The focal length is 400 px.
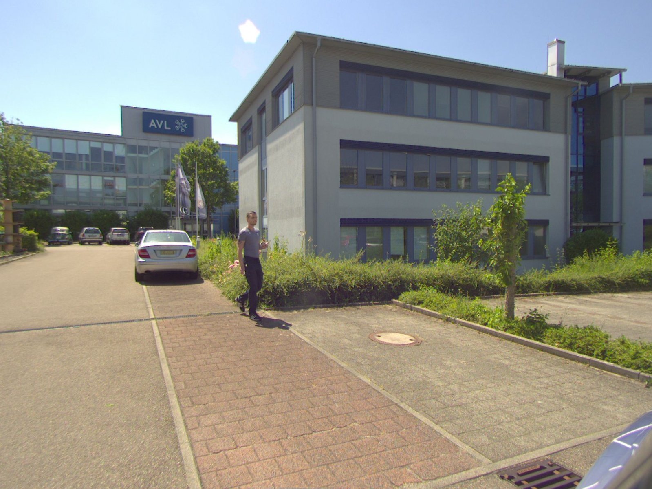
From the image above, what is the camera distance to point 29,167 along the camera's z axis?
31842mm

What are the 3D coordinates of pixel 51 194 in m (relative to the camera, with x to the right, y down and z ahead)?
(-28.42, -5.02, 40.24)

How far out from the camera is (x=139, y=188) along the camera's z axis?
147ft

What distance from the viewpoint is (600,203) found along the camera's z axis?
24.0 meters

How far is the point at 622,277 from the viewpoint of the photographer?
12.2m

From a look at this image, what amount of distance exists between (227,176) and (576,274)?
35.3m

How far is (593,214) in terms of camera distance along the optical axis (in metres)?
24.3

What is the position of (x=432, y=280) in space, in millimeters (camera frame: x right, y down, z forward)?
(2374, 778, 9262)

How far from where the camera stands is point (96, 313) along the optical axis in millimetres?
6770

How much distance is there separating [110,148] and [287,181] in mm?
33893

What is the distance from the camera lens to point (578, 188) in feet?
77.7

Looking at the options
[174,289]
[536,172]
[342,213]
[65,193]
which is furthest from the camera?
[65,193]

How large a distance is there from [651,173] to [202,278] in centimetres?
2486

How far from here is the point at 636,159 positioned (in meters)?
23.0

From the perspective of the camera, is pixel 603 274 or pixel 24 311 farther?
pixel 603 274

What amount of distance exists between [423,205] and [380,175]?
2415 mm

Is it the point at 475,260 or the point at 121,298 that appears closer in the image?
the point at 121,298

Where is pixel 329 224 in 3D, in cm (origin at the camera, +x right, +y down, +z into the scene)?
(15, -81, 1681)

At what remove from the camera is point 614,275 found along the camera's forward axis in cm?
1203

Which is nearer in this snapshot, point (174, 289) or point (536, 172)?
point (174, 289)

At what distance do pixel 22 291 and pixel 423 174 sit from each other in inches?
621

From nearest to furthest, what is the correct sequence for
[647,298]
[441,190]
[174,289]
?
[174,289], [647,298], [441,190]

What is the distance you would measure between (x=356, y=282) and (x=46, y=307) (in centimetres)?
594
